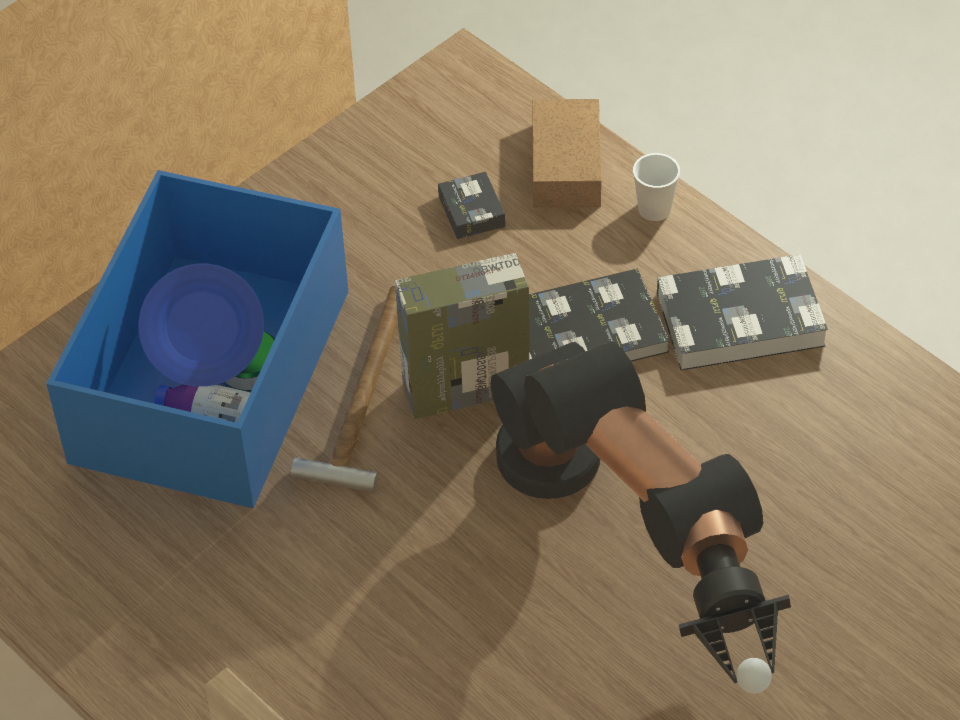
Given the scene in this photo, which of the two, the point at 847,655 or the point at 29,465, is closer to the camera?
the point at 847,655

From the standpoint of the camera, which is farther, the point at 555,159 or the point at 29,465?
the point at 555,159

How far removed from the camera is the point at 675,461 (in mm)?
2936

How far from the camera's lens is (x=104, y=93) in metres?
3.66

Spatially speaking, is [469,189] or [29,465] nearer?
[29,465]

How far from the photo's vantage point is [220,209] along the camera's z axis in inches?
131.23

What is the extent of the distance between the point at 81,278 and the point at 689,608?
4.185ft

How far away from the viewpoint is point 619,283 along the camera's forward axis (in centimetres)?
336.7

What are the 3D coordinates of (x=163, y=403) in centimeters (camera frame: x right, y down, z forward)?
(-41.5, 5.7, 323.7)

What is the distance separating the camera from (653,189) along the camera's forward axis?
3406mm

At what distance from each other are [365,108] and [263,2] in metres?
0.31

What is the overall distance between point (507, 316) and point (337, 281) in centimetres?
29.7

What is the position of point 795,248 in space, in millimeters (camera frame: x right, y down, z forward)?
(543, -192, 4246)

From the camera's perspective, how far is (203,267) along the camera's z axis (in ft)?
10.66

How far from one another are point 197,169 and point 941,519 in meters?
1.40

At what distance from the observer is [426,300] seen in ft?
10.19

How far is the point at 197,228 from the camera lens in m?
3.38

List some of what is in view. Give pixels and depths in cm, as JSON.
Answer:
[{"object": "ball", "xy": [754, 675], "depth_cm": 277.7}, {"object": "hammer", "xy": [355, 415], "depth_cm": 323.5}]
